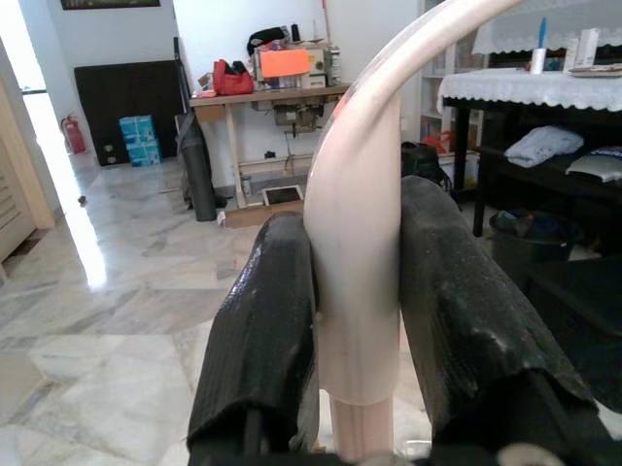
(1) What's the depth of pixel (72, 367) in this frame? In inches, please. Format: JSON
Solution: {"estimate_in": 48.1}
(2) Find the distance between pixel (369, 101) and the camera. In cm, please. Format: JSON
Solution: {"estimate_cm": 6.7}
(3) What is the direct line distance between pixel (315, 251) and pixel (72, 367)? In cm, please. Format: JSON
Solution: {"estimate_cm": 143.5}
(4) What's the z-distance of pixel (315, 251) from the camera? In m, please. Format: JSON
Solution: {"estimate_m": 0.083}
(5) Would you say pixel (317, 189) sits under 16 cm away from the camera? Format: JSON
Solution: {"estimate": true}
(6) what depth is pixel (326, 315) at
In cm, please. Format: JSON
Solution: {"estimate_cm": 8.8}
